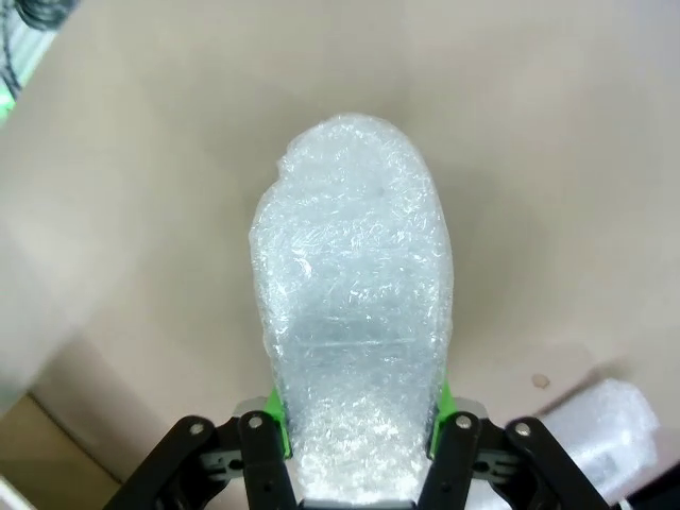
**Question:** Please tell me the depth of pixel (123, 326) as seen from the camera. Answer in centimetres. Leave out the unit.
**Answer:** 22.7

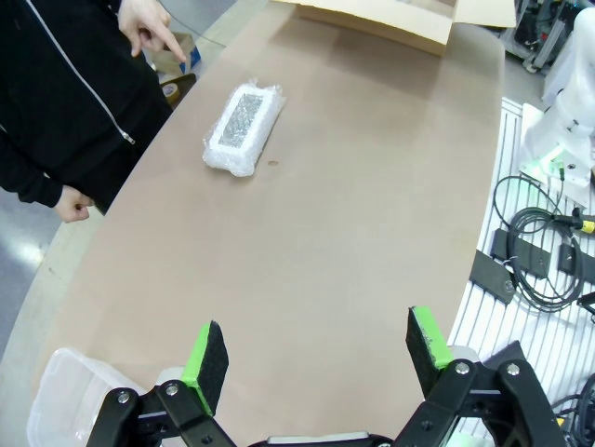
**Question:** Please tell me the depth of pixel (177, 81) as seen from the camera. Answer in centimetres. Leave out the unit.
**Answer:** 181.2

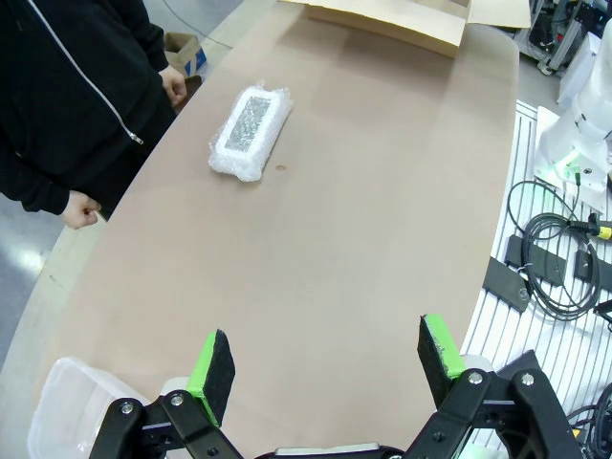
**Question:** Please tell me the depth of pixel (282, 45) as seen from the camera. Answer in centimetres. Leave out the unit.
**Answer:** 65.2

